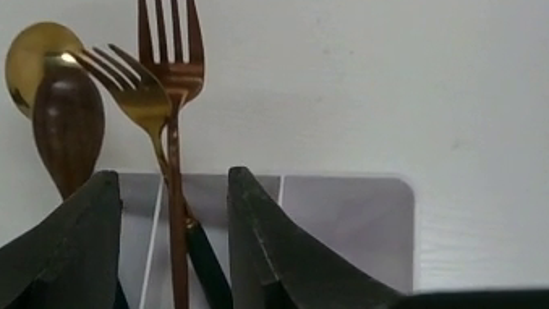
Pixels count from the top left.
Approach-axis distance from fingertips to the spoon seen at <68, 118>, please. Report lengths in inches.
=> About 4in.
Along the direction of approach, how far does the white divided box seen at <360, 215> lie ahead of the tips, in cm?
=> About 5cm.
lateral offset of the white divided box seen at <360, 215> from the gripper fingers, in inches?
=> Right: 3in.
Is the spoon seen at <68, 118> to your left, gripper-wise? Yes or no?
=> Yes.
